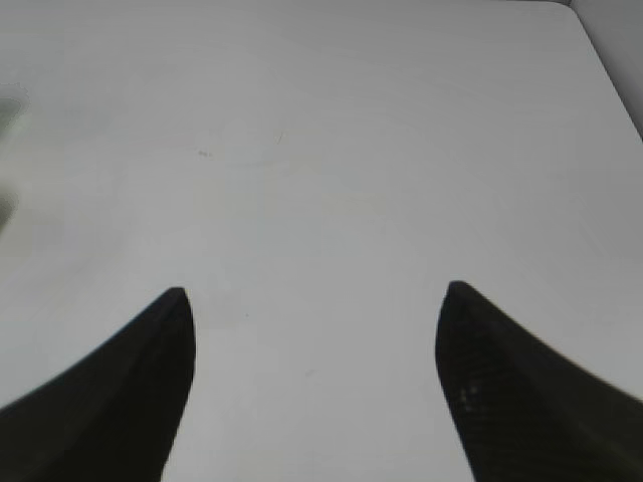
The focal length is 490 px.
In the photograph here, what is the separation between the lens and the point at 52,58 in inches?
21.25

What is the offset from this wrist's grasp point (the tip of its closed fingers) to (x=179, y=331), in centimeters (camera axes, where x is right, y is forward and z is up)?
(-3.0, -1.5, 0.2)

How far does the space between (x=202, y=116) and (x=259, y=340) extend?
24.2 centimetres

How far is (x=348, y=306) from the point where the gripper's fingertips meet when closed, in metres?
0.235

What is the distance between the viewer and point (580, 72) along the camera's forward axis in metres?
0.502

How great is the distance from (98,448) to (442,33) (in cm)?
56.3

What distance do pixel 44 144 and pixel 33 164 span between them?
2.6 centimetres

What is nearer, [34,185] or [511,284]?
[511,284]

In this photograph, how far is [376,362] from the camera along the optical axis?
0.328 metres

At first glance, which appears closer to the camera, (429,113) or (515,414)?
(515,414)

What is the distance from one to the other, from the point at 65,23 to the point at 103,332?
0.417 meters

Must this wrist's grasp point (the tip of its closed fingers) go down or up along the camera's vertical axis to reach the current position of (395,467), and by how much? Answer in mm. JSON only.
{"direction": "down", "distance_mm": 117}

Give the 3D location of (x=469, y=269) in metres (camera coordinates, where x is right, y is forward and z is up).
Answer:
(0.109, 0.369, -0.035)

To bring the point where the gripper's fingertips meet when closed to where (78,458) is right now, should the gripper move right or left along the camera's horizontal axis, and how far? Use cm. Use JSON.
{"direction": "left", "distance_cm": 2.9}

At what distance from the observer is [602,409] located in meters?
0.071

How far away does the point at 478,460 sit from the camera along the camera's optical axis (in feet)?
0.329

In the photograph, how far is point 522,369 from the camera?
83 mm

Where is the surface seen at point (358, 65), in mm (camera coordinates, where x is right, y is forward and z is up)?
(36, 520, 165)

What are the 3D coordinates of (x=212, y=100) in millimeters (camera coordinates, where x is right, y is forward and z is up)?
(-111, 492, 121)

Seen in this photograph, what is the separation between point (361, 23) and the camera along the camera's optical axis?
1.860ft

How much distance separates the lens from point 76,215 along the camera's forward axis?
40.7cm

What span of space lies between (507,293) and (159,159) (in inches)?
12.33

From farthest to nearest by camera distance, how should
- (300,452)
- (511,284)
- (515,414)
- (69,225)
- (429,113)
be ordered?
1. (429,113)
2. (69,225)
3. (511,284)
4. (300,452)
5. (515,414)

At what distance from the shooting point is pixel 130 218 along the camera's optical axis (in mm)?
404

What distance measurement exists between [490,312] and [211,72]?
47.6 centimetres

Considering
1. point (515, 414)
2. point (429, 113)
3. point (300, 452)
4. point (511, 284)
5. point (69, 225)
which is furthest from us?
point (429, 113)

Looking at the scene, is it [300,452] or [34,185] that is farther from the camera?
[34,185]
